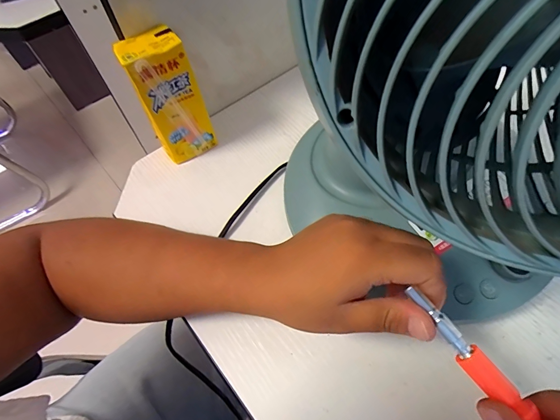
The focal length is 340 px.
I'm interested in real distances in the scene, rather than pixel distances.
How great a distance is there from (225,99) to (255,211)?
16.2cm

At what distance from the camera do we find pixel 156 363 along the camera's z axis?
0.434 meters

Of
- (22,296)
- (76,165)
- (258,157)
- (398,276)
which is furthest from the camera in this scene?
(76,165)

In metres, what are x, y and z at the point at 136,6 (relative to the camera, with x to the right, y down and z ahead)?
(-0.125, -0.177, 0.295)

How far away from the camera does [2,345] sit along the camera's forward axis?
0.238 m

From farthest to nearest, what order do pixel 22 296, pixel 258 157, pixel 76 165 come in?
pixel 76 165 > pixel 258 157 > pixel 22 296

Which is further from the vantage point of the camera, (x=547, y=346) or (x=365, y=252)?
(x=547, y=346)

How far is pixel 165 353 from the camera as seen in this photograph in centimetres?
44.3

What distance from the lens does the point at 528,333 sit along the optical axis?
0.269m

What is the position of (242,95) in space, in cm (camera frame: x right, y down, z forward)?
(-4.9, -14.9, 44.0)

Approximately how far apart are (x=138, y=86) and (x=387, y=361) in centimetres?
31.3

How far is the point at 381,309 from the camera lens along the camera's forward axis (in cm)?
18.9

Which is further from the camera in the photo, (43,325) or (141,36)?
(141,36)

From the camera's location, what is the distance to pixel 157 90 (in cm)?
31.6

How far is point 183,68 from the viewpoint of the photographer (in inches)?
12.36

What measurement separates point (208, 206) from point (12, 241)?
179 mm

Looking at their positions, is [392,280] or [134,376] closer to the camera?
[392,280]

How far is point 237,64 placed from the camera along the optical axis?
0.399 m

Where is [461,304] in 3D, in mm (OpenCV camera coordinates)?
(133, 70, 249)

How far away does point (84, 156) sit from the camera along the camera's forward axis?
4.626ft

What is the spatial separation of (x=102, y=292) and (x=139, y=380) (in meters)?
0.223

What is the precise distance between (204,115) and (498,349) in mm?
343

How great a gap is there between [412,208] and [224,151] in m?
0.289
